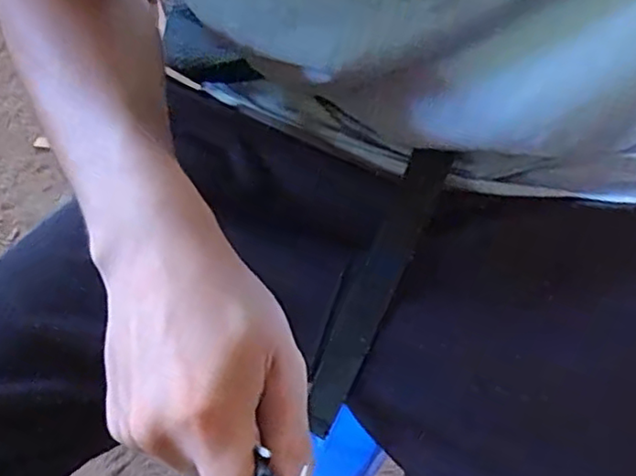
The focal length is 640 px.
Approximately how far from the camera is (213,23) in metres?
0.35

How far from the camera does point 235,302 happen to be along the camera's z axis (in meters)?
0.24

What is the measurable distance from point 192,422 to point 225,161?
0.26 m

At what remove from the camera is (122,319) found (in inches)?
9.93

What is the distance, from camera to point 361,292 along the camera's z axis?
0.41 metres

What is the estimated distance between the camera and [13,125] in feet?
3.56

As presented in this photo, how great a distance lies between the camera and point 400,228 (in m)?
0.41

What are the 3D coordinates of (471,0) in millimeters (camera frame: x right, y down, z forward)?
(56, -90, 285)

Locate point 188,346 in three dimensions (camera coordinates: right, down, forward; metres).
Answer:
(-0.048, 0.040, 0.225)

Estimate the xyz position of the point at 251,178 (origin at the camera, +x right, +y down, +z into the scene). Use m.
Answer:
(-0.048, -0.038, 0.439)

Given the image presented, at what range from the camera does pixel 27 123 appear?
3.615 feet

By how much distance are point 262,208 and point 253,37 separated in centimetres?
12.3

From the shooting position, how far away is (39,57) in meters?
0.34

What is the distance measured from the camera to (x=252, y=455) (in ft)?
0.69
